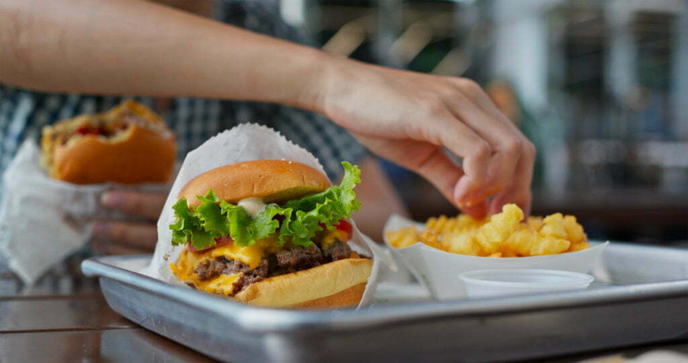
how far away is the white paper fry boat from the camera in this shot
72.0 cm
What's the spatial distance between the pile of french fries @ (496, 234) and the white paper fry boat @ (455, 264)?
4.1 cm
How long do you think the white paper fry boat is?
14.2 cm
